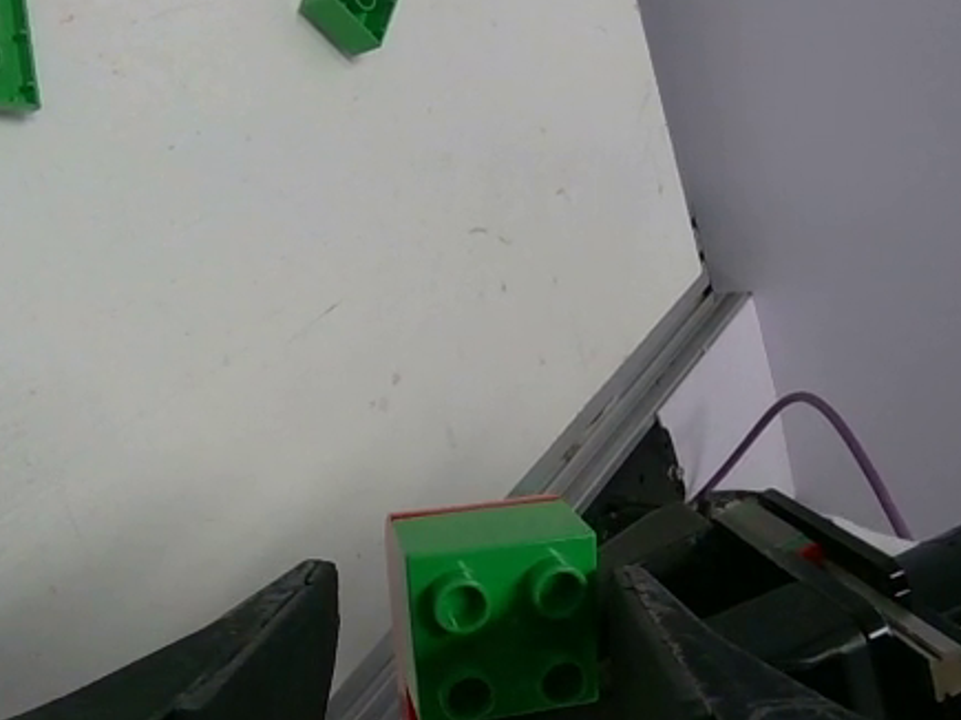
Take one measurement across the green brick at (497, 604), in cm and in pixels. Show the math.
Real size ≈ 3.7 cm
Endpoints: (487, 505), (509, 714)
Size in pixels = √((509 − 487)² + (714 − 505)²) = 210 px
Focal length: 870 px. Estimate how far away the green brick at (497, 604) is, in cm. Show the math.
Depth = focal length × real size / size in pixels = 870 × 3.7 / 210 = 15.3 cm
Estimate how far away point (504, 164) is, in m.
0.492
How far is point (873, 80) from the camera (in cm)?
59.4
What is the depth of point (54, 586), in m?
0.316
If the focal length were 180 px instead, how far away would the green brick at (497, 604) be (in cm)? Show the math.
Depth = focal length × real size / size in pixels = 180 × 3.7 / 210 = 3.2 cm
